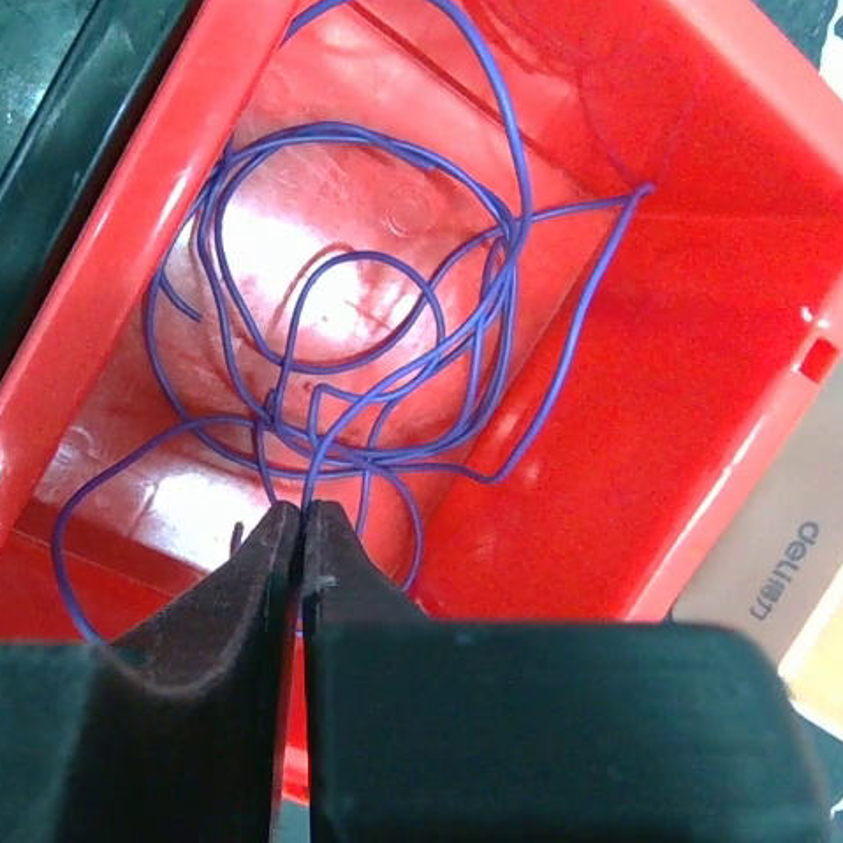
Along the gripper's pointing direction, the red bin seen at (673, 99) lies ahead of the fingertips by 4.6 cm.
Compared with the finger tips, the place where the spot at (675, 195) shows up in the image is higher.
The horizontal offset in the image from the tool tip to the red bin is 6.7 cm to the right.
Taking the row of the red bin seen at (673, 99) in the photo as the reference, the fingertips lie below it.
